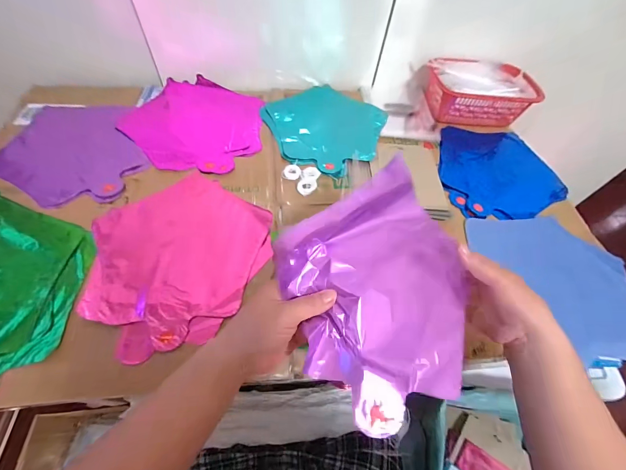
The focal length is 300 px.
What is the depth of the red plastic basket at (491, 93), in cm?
62.4
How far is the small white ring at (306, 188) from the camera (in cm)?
48.0
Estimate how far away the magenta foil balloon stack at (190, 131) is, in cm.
57.1
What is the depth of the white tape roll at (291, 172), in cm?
49.8
